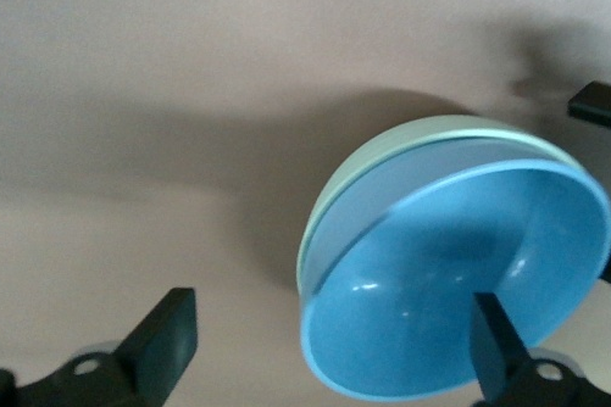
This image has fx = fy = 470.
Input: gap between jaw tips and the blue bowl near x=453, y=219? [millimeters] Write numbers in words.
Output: Ninety-two millimetres.
